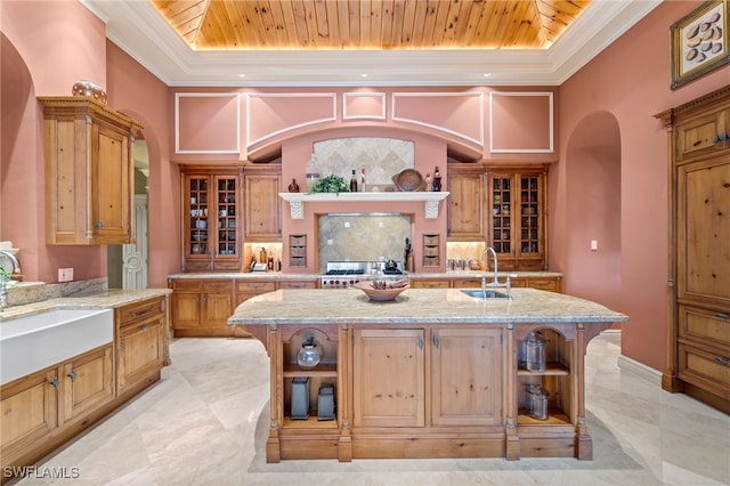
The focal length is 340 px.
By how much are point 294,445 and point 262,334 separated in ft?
2.47

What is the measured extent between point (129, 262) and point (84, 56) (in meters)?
4.68

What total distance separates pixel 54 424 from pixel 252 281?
274 cm

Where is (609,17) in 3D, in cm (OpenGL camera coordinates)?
(259, 239, -358)

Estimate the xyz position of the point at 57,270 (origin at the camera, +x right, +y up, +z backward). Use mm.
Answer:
(-2626, -239, -2889)

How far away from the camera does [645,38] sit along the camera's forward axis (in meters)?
3.43

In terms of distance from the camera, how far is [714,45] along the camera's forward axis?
277 cm

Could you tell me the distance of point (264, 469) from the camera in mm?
2096

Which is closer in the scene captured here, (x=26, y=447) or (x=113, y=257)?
(x=26, y=447)

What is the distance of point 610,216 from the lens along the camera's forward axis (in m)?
4.85

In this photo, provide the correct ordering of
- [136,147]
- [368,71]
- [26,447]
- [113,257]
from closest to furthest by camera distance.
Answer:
[26,447], [368,71], [136,147], [113,257]

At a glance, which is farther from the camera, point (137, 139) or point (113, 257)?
point (113, 257)

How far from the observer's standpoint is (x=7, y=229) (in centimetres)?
271

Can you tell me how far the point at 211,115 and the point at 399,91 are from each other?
2788 millimetres

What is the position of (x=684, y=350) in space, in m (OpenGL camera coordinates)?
(2.83, -0.95, -2.99)

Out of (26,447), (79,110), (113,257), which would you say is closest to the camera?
(26,447)

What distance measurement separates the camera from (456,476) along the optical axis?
2020mm

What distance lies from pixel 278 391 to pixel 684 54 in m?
4.38

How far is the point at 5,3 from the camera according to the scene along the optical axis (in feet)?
8.30

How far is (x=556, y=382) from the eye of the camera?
93.7 inches

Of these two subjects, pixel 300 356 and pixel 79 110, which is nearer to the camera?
pixel 300 356

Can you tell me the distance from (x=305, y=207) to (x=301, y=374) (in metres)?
3.21

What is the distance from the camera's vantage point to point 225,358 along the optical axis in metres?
4.08
